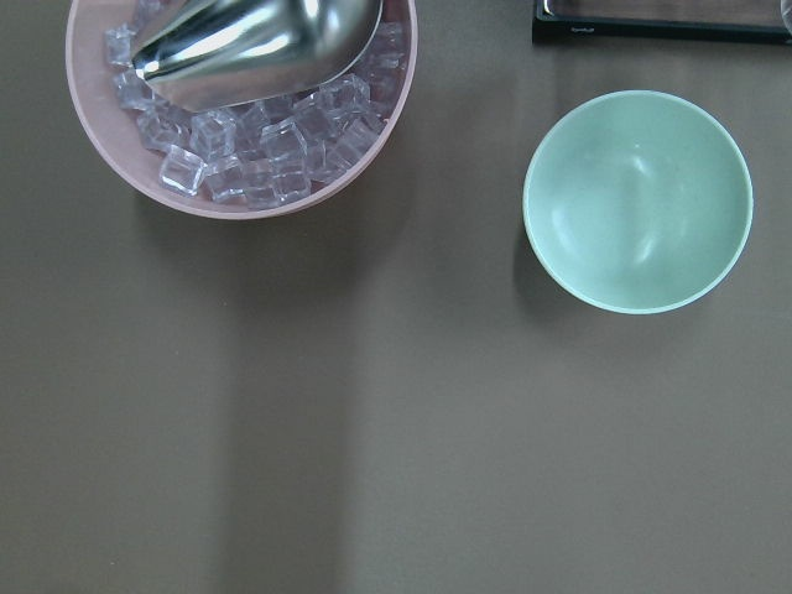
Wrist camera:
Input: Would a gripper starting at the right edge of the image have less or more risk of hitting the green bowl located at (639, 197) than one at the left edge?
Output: more
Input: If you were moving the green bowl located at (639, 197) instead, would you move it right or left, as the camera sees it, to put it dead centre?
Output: left
